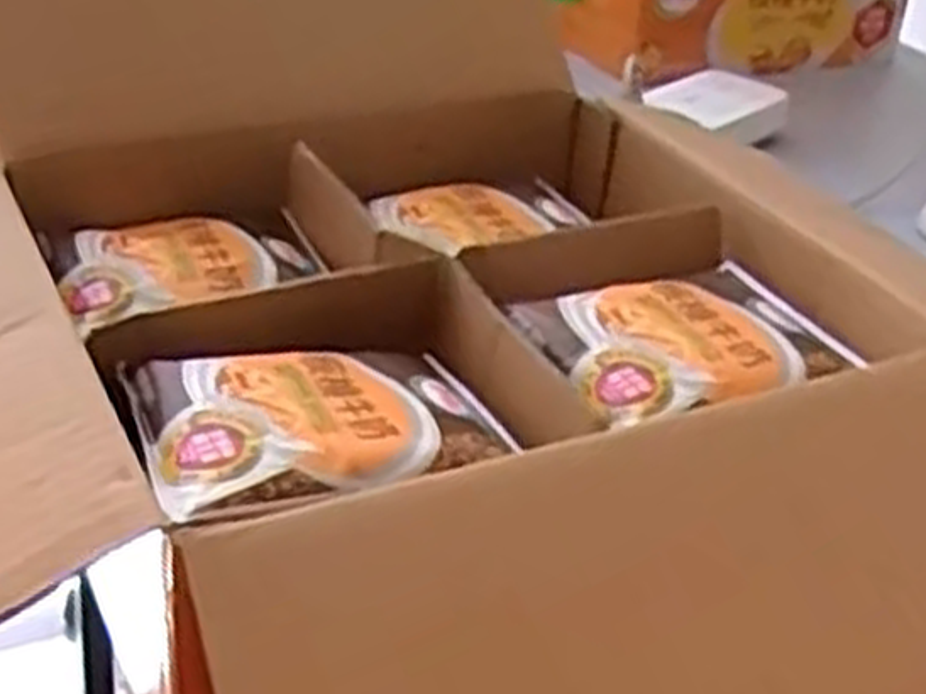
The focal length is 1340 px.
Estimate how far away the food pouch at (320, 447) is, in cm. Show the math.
Edge pixels: (145, 468), (484, 404)
Actual size ≈ 12.2 cm
Size in pixels = √((484 − 145)² + (468 − 404)²) = 345 px
Depth = focal length × actual size ÷ size in pixels = 1340 × 12.2 ÷ 345 = 47.4 cm
